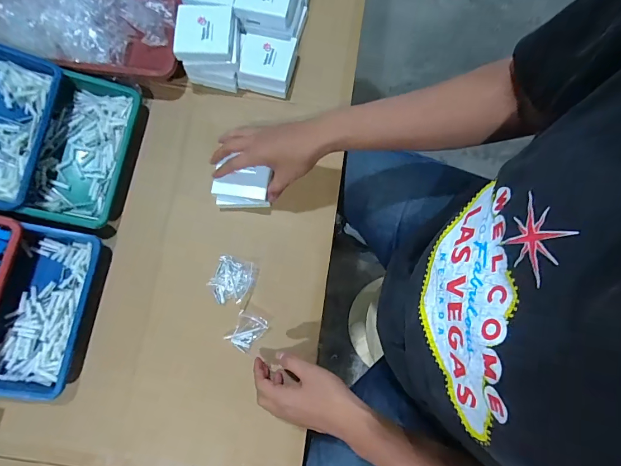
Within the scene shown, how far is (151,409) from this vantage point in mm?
533

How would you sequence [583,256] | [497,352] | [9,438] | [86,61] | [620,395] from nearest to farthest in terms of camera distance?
[620,395] < [583,256] < [497,352] < [9,438] < [86,61]

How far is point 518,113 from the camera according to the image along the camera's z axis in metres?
0.420

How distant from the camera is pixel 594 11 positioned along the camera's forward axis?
12.53 inches

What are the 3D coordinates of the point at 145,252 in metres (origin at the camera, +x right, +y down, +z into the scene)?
(-0.270, 0.031, 0.580)

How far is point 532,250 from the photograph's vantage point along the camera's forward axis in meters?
0.262

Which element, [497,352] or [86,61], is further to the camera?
[86,61]

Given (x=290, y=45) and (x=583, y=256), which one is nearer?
(x=583, y=256)

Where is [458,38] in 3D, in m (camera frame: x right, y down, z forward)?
(0.627, -0.825, 1.570)

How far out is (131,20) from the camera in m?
0.638

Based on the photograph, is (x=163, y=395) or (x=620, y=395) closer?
(x=620, y=395)

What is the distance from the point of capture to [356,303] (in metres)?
1.244

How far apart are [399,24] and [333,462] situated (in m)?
1.543

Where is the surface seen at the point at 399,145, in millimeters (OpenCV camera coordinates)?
(117, -116, 482)

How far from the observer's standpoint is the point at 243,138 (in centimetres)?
53.4

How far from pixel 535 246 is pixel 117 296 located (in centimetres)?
57.8

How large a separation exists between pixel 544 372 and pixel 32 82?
0.741 metres

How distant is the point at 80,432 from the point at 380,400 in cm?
44.4

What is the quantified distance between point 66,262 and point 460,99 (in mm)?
603

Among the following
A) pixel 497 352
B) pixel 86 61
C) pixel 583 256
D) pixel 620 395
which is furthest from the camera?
pixel 86 61

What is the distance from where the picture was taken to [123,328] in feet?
1.880

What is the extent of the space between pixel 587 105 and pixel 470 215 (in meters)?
0.133

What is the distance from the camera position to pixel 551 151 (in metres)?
0.272
